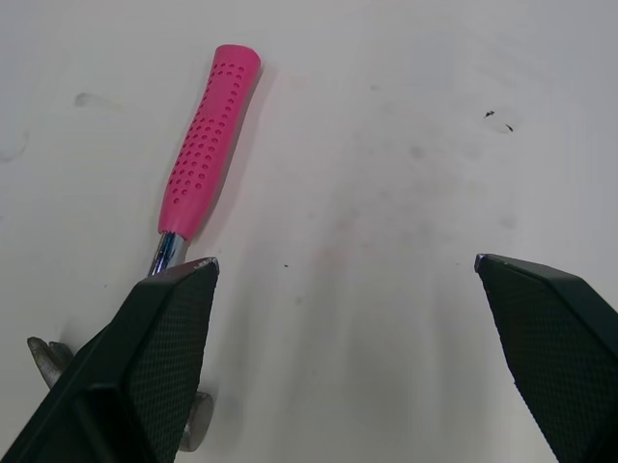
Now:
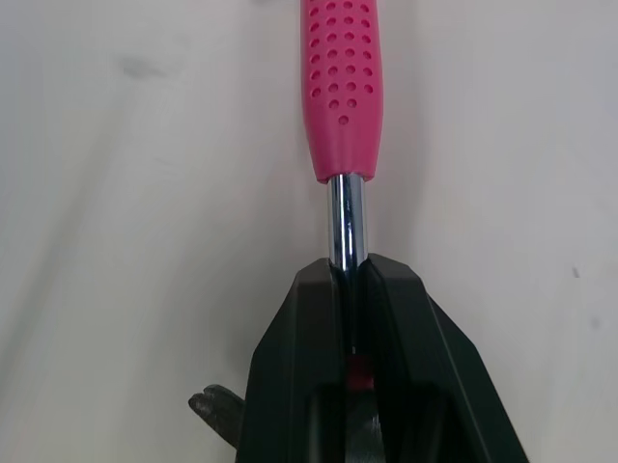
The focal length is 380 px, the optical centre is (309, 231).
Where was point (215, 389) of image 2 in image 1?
on the gripper
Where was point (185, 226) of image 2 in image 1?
[29, 257]
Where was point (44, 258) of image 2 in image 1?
out of view
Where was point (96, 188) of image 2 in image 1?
out of view
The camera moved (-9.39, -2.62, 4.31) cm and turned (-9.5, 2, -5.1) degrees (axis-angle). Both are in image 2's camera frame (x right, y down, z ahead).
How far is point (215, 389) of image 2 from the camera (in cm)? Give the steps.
Match in image 1: it moves with the camera, so can't triangulate
Depth by eye ≈ 9.0 cm
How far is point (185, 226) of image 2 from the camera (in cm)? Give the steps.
Match in image 1: (29, 257)
Lens distortion: small
Without the rotation = (29, 257) rotated by (9.5, -2, 5.1) degrees = (7, 167)
Parallax in x = 7 − 185 = -178 px
Pixels from centre = 7 − 309 = -302 px
Depth = (focal length × move right − pixels from centre × move ahead) / parallax = (380 × (-9.39) − (-302) × 4.31) / (-178) = (-3568.2 − (-1301.62)) / (-178) = -2266.58 / (-178) = 12.7 cm
